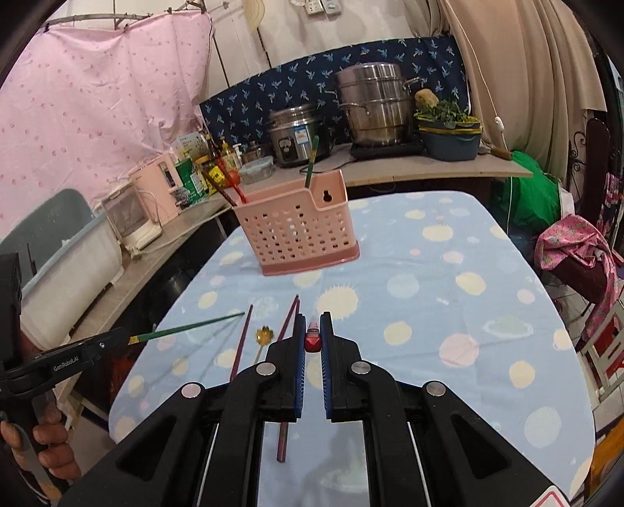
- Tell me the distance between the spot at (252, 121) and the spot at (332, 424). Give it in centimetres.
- 138.2 centimetres
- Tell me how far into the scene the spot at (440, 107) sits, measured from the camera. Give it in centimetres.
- 54.9 centimetres
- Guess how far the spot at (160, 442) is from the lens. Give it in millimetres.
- 42 millimetres
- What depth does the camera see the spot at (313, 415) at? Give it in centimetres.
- 21.6 centimetres
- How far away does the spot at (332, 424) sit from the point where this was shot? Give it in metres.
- 0.203 metres
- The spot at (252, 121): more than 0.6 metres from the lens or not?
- Yes
